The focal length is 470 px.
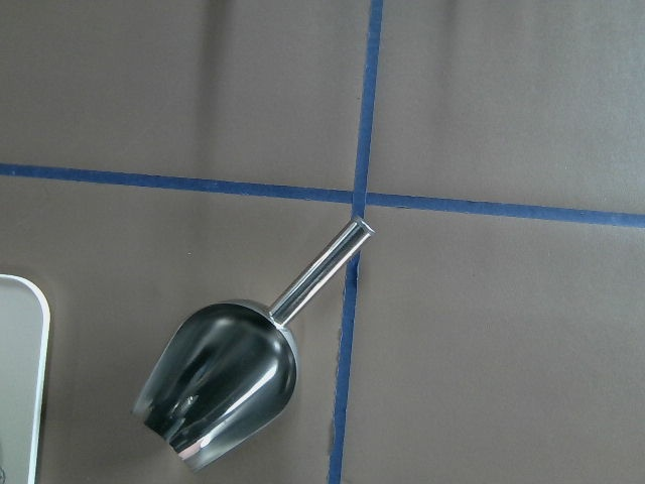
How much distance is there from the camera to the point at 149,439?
38.1 centimetres

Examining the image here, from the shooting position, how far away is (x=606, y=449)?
36.5cm

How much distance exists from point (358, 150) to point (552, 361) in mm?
227

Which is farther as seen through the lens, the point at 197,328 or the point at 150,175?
the point at 150,175

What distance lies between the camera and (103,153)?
0.385m

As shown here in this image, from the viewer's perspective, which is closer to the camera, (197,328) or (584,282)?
(197,328)

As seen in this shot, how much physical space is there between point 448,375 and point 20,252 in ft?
1.200

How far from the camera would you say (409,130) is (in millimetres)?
374

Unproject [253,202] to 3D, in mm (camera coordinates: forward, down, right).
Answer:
(379, -31, -57)

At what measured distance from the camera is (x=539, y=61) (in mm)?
370

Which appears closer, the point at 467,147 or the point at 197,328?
the point at 197,328

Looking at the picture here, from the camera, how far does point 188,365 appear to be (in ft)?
1.143

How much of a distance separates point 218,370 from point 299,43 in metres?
0.265

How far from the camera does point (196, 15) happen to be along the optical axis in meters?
0.383

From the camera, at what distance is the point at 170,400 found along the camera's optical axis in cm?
35.6

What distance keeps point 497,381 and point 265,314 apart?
19.3cm

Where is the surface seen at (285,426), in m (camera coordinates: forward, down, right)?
(0.376, 0.150, -0.031)

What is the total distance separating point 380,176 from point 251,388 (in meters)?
0.191

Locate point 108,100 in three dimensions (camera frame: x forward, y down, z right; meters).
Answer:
(0.386, -0.116, -0.178)

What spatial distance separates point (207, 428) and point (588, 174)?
1.165 feet

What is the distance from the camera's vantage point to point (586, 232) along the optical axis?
36.7cm
